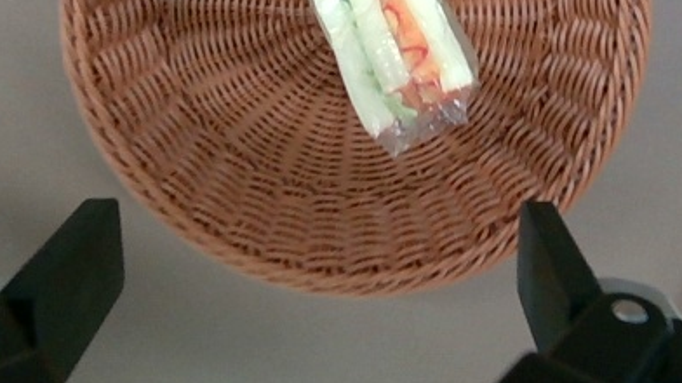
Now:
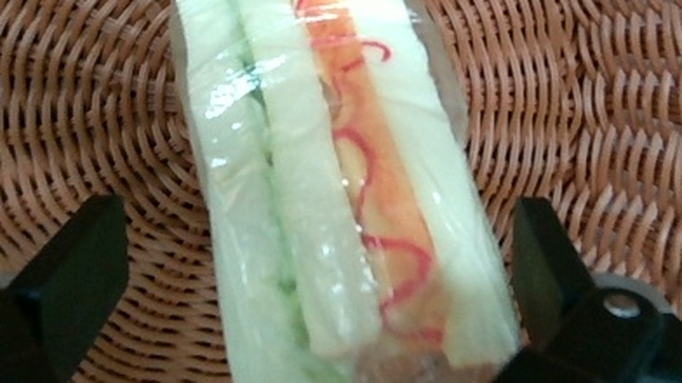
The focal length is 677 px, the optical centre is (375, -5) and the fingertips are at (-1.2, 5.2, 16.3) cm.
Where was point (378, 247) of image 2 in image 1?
[405, 50]
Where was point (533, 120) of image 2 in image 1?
out of view
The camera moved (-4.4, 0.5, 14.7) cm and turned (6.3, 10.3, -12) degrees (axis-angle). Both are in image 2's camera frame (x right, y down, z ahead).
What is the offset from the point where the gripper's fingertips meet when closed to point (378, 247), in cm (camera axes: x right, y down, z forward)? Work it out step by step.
In image 1: (405, 50)
Lens distortion: small
Corrected for the turn = (405, 50) rotated by (-6.3, -10.3, 12) degrees = (263, 119)
Disparity in y = 119 - 247 = -128 px
Pixels from centre = 119 - (-5) = 124 px
Depth = (focal length * move down - pixels from centre * move ahead) / disparity = (677 * 0.5 - 124 * 14.7) / (-128) = (338.5 - 1822.8) / (-128) = -1484.3 / (-128) = 11.6 cm
Right of the camera = (x - centre x) * depth / focal length = (378 - 375) * 11.6 / 677 = 0.1 cm
Down from the camera = (y - centre y) * depth / focal length = (247 - (-5)) * 11.6 / 677 = 4.3 cm
Offset = (right, down, depth) - fingertips = (0.1, 4.3, 11.6) - (-1.2, 5.2, 16.3) = (1.3, -0.9, -4.7) cm
Is that point where the fingertips would close? maybe
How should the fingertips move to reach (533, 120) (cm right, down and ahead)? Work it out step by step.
In image 1: out of view, so can't triangulate
Estimated depth ≈ 22.7 cm
Right of the camera = (x - centre x) * depth / focal length = (533 - 375) * 22.7 / 677 = 5.3 cm
Down from the camera = (y - centre y) * depth / focal length = (120 - (-5)) * 22.7 / 677 = 4.2 cm
Offset = (right, down, depth) - fingertips = (5.3, 4.2, 22.7) - (-1.2, 5.2, 16.3) = (6.5, -1.0, 6.4) cm
Is that point where the fingertips would close? no
